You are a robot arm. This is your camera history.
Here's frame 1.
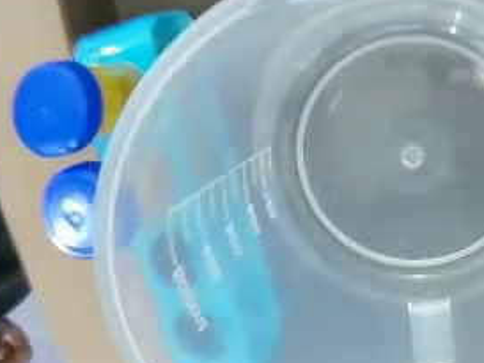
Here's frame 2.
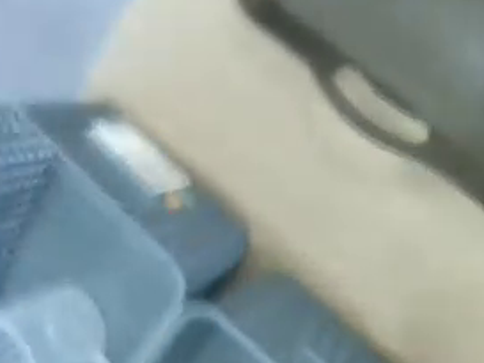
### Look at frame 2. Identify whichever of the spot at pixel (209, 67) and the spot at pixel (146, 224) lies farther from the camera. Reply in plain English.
That would be the spot at pixel (209, 67).

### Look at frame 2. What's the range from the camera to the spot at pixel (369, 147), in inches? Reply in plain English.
Somewhere near 18.8 inches.

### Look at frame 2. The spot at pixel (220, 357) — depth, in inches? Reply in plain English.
That's 22.2 inches.

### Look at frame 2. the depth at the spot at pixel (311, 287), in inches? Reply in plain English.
Maybe 20.5 inches.

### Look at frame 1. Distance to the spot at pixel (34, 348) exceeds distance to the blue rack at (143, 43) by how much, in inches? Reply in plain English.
Close to 52.1 inches.

